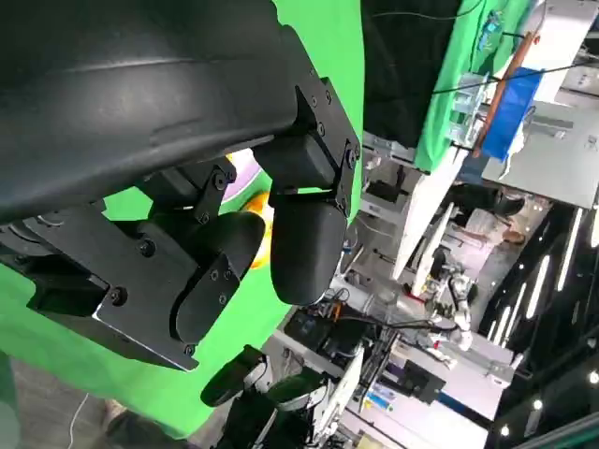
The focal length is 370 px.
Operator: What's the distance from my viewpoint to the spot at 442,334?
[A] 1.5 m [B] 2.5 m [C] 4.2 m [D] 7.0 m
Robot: [B] 2.5 m
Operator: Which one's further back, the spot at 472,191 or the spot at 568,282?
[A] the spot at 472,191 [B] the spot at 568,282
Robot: [B] the spot at 568,282
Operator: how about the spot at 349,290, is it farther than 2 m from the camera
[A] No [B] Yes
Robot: [B] Yes
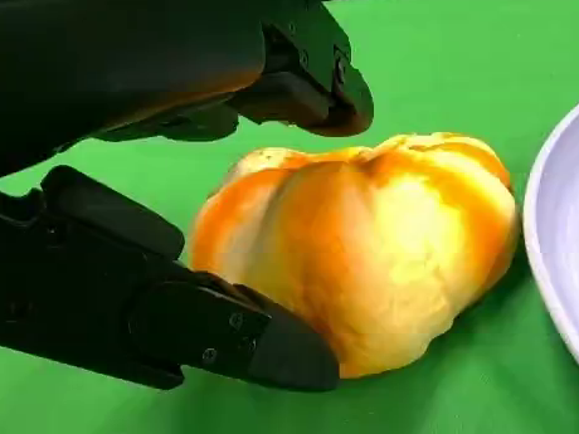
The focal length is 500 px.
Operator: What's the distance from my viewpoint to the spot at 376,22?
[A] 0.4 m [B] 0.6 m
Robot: [A] 0.4 m
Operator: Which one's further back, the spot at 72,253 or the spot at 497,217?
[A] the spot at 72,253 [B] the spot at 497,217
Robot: [B] the spot at 497,217
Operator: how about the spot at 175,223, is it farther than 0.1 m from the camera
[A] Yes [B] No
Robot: [A] Yes
